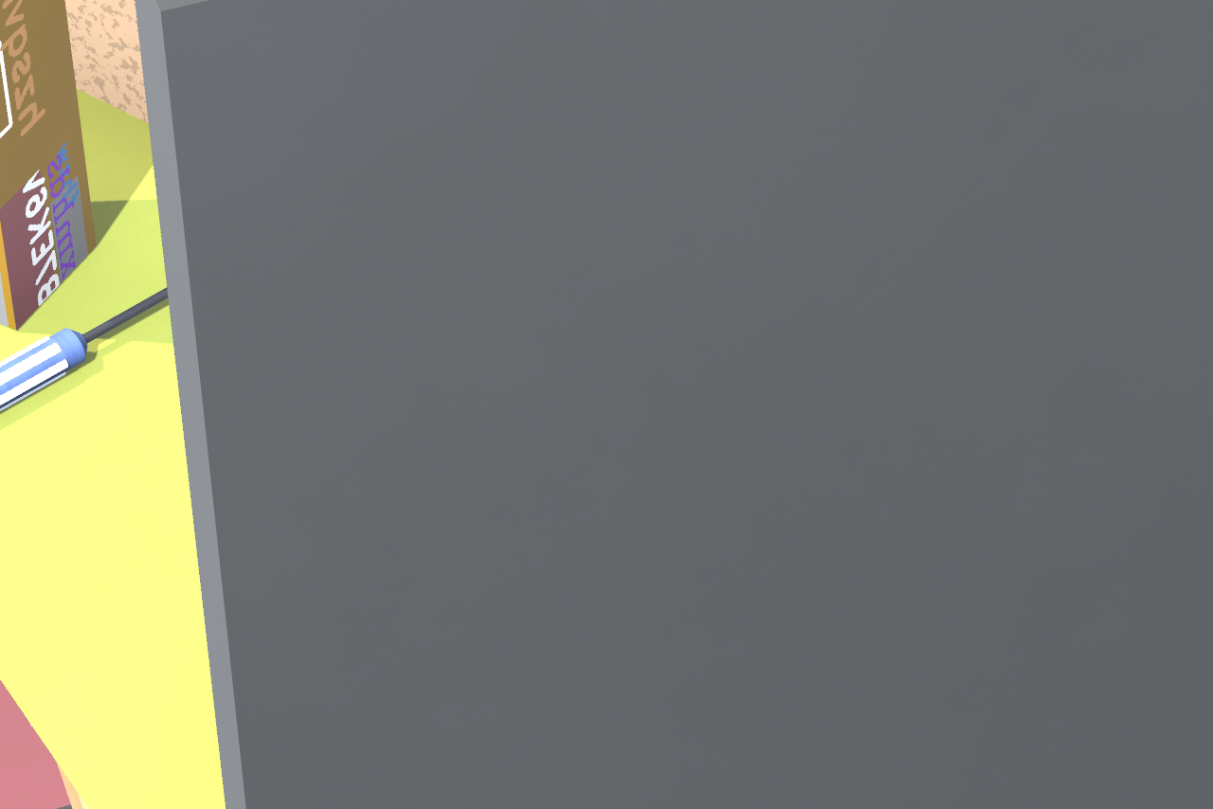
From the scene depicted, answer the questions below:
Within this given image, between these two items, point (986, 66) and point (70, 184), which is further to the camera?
point (70, 184)

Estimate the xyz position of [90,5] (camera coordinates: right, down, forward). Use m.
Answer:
(-0.169, -0.131, 1.409)

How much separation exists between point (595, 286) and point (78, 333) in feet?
2.066

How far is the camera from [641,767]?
83.1cm

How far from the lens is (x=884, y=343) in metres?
0.771

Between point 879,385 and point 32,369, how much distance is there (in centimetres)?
60.0

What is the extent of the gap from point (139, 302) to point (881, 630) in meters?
0.573

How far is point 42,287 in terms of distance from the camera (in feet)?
4.478

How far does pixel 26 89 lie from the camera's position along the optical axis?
4.305 ft

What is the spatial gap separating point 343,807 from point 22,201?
560 millimetres

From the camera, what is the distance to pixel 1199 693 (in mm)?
876

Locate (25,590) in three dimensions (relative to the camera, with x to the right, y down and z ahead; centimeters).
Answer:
(-17.3, 5.5, 128.3)

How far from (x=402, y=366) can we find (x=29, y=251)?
0.635m

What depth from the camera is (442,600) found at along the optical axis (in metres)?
0.778

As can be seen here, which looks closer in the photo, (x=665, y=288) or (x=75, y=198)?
(x=665, y=288)

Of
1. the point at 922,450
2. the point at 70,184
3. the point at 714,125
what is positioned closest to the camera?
the point at 714,125

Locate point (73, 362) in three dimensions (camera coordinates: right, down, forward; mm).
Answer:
(-166, -13, 1342)

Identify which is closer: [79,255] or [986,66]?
[986,66]

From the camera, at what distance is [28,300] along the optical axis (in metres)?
1.360

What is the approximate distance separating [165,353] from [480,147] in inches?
25.96

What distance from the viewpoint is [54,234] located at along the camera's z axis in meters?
1.360

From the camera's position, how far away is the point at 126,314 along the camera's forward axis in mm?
1355

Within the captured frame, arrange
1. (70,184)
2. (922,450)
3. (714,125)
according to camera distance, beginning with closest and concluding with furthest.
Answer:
(714,125)
(922,450)
(70,184)
